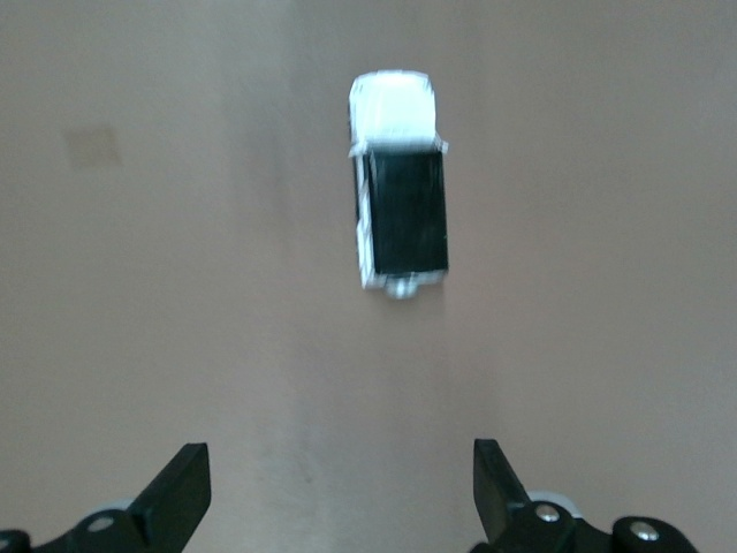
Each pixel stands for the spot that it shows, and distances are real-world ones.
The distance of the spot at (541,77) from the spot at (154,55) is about 9.8 inches.
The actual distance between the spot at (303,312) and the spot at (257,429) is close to 3.3 inches.
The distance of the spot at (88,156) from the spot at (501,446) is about 13.0 inches.
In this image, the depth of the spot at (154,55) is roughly 10.6 inches.
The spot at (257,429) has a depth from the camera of 11.6 inches.
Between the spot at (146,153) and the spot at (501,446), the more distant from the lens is the spot at (501,446).
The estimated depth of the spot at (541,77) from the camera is 11.7 inches.
